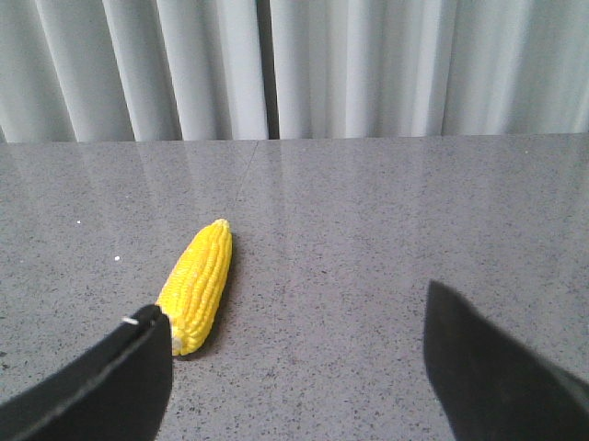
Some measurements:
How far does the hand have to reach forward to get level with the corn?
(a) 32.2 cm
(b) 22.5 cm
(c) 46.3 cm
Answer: b
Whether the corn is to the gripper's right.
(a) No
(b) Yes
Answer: a
